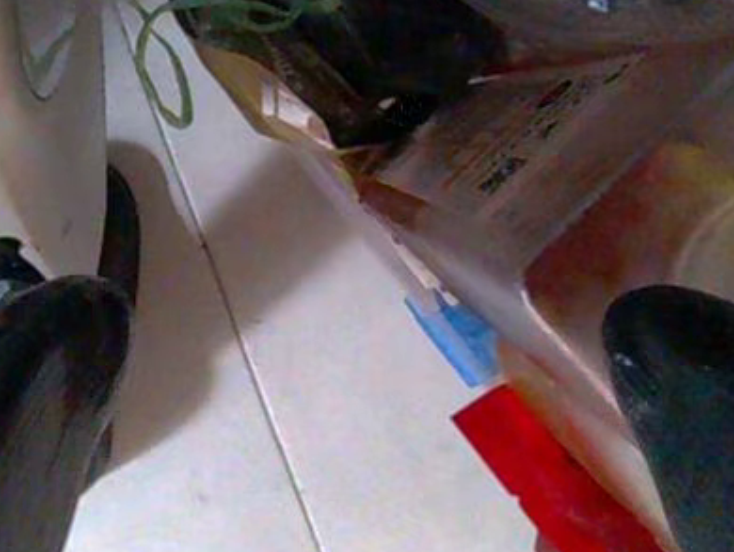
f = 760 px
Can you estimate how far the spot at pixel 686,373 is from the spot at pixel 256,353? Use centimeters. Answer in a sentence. In the real scene, the spot at pixel 256,353 and the spot at pixel 686,373 are separated by 46.5 centimetres, point to point.
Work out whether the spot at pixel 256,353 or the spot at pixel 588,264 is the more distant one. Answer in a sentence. Looking at the spot at pixel 256,353 and the spot at pixel 588,264, the one further back is the spot at pixel 256,353.
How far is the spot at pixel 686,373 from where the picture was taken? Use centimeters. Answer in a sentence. The spot at pixel 686,373 is at a depth of 8.6 centimetres.
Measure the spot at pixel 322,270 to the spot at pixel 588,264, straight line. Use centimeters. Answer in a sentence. Going straight from the spot at pixel 322,270 to the spot at pixel 588,264 covers 41.3 centimetres.
